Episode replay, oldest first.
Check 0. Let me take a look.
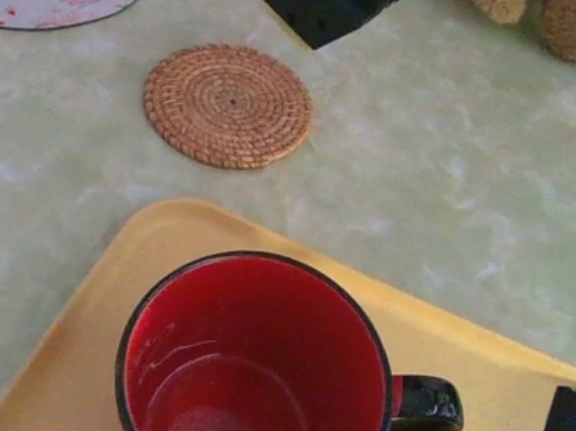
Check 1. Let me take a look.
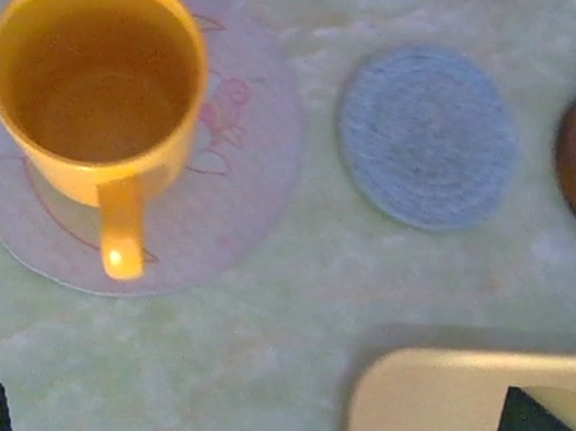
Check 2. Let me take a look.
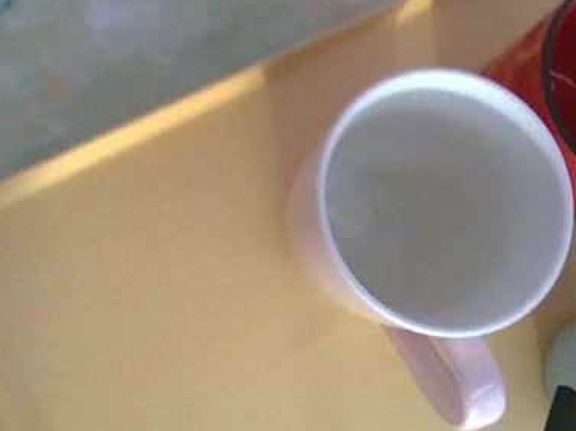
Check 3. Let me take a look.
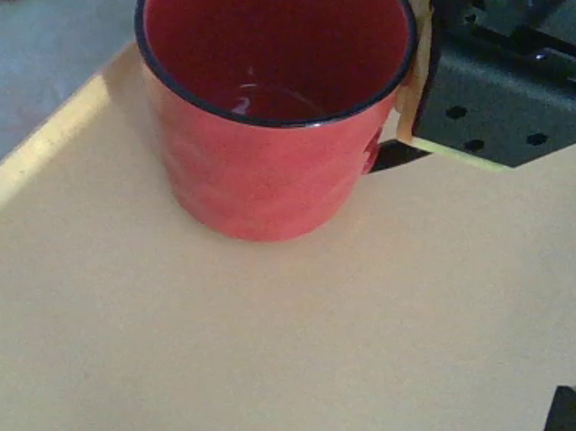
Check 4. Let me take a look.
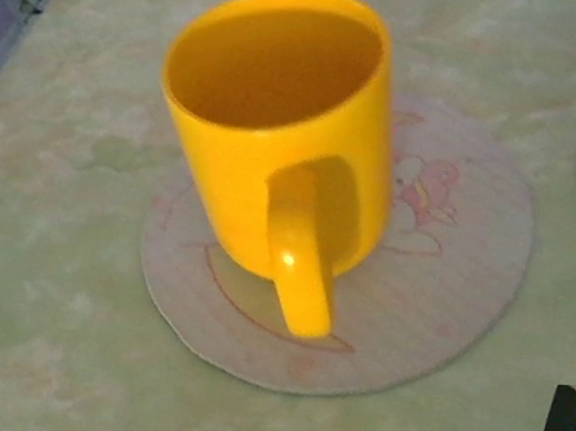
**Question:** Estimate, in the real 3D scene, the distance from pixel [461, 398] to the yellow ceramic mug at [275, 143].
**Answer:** 11.9 cm

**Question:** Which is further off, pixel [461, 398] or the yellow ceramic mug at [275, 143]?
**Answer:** Pixel [461, 398]

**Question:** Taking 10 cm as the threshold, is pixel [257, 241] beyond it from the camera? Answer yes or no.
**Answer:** Yes

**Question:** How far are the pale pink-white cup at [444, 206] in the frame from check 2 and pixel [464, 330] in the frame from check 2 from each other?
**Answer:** 7.6 cm

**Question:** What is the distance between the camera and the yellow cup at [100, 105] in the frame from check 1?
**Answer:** 30.6 cm

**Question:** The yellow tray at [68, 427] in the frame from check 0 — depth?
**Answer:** 24.9 cm

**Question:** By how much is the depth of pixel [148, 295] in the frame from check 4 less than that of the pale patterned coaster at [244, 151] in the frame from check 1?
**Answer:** 5.1 cm

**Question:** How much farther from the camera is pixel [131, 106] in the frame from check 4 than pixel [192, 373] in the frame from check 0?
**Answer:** 9.5 cm

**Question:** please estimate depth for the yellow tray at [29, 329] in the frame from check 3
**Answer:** 22.1 cm

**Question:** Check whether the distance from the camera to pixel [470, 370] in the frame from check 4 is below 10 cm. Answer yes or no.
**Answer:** No

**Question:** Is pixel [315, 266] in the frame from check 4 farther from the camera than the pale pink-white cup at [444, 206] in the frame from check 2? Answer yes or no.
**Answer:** No

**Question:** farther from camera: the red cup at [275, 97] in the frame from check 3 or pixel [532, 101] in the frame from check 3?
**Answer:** The red cup at [275, 97] in the frame from check 3

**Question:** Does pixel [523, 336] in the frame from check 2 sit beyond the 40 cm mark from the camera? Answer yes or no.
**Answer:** No

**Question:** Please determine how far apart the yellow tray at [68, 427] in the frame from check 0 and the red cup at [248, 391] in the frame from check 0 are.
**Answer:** 7.7 cm

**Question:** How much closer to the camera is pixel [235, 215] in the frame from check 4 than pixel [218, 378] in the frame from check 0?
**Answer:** 4.5 cm

